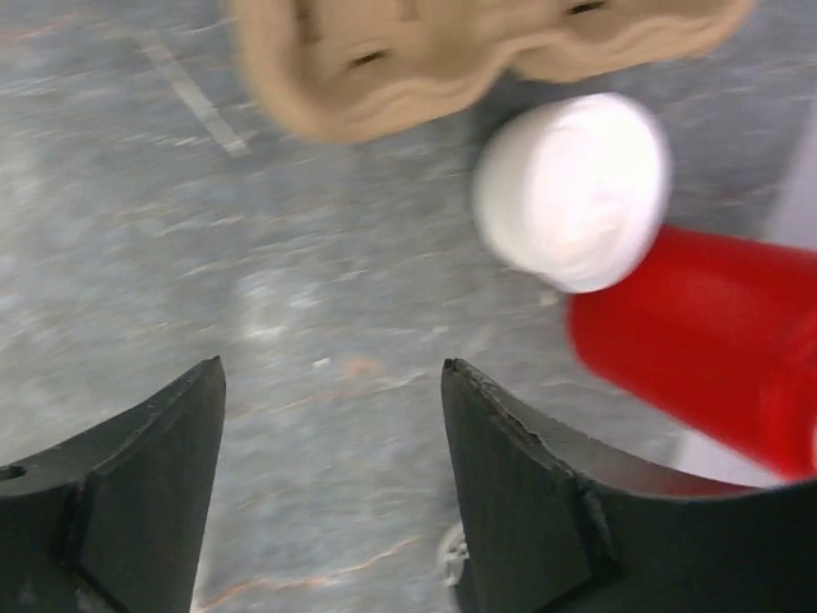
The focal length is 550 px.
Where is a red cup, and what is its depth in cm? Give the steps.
Pixel: (711, 335)
Edge pixels: (679, 419), (753, 242)
Apparent span = √((753 - 679)² + (419 - 242)²) = 192 px
Physical span ≈ 9.4 cm
Distance from the camera = focal length · physical span / apparent span = 550 · 9.4 / 192 = 26.9 cm
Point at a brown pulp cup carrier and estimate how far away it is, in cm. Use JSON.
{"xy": [361, 67], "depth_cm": 23.8}
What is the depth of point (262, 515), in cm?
33.5
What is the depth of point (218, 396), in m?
0.140
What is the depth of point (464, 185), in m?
0.308
